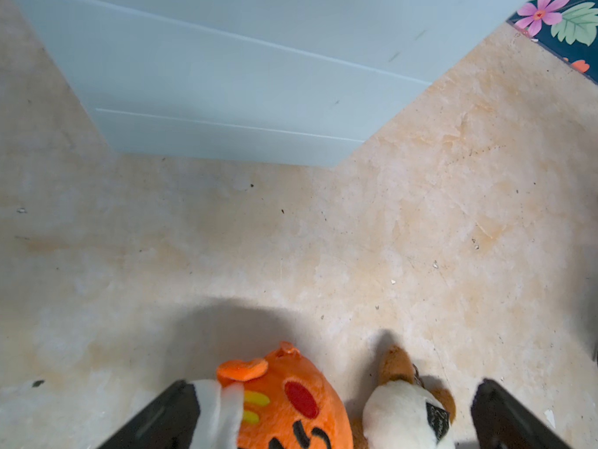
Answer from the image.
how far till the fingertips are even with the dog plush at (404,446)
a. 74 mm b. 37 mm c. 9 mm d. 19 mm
b
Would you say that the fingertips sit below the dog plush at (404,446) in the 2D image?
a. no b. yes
a
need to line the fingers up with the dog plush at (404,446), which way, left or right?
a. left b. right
b
